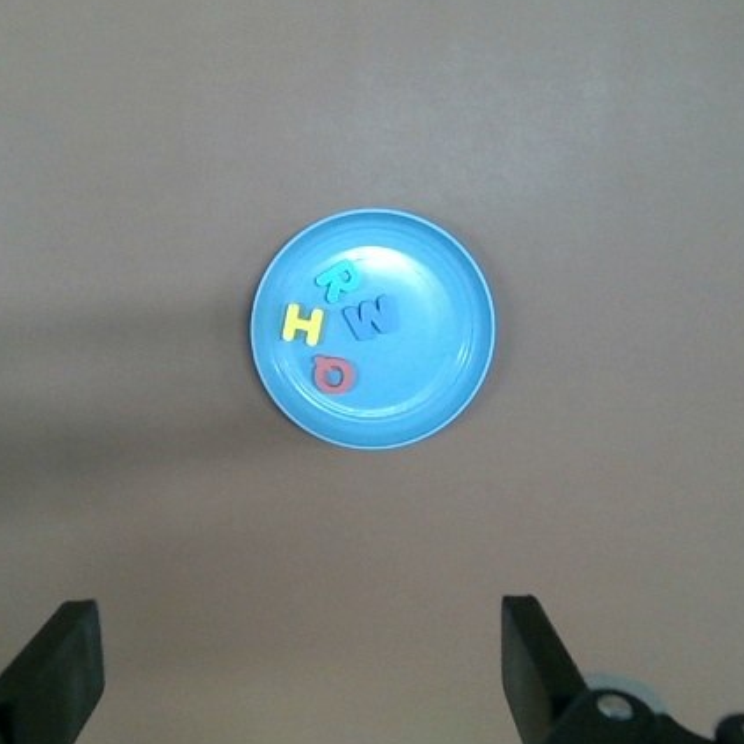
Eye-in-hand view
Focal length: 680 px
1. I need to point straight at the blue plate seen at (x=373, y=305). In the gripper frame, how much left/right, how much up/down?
35 mm to the right and 58 mm up
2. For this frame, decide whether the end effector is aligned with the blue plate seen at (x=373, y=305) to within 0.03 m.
no
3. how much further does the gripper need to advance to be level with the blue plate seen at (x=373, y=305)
406 mm
